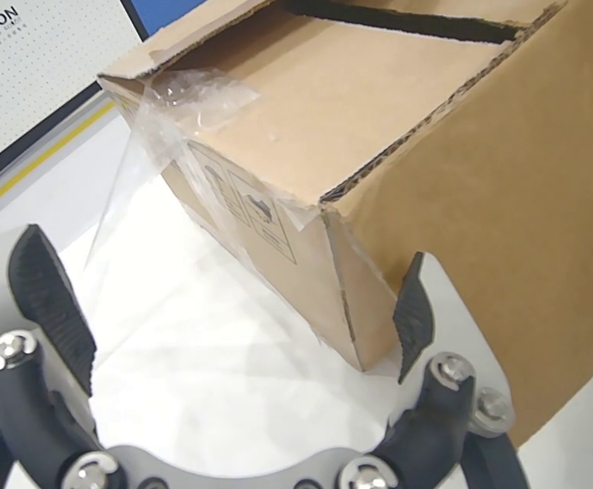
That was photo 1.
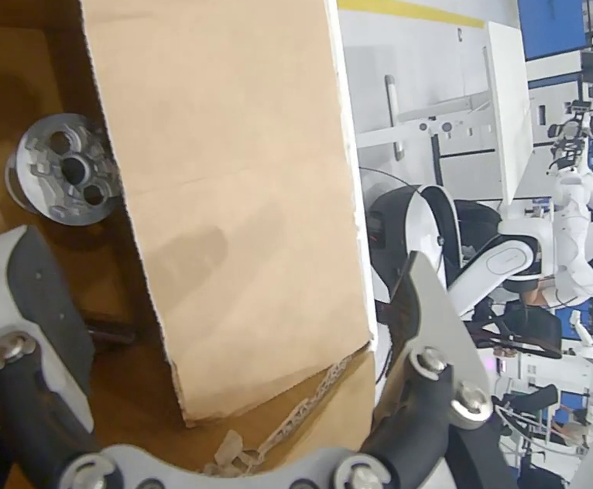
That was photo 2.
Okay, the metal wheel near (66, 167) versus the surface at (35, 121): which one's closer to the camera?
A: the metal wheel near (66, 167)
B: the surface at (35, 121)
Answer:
A
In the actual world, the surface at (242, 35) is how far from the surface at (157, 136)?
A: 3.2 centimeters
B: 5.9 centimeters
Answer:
B
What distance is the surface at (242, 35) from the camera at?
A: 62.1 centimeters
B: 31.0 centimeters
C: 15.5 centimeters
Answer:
C
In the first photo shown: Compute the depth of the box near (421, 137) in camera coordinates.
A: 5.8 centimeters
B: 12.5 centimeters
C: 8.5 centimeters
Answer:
B
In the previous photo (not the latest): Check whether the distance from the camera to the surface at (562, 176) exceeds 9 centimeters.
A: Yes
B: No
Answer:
A
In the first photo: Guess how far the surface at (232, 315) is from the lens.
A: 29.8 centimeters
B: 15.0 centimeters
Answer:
A
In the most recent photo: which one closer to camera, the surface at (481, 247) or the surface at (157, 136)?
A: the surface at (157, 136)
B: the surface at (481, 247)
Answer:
A
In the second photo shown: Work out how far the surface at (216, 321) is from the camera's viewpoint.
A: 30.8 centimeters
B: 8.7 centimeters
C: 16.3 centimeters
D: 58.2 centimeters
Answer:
C
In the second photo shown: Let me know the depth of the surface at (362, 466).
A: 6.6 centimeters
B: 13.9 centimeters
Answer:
A
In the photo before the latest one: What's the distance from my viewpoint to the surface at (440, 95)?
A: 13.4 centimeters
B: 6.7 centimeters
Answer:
A
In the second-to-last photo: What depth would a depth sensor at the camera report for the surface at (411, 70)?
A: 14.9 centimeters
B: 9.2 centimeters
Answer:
A
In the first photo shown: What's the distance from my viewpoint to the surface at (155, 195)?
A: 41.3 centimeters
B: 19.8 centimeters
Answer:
A
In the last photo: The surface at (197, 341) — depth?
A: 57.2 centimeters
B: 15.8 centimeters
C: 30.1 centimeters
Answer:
B
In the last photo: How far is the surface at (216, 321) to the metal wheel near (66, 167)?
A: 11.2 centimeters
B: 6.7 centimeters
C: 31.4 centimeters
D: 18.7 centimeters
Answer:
A
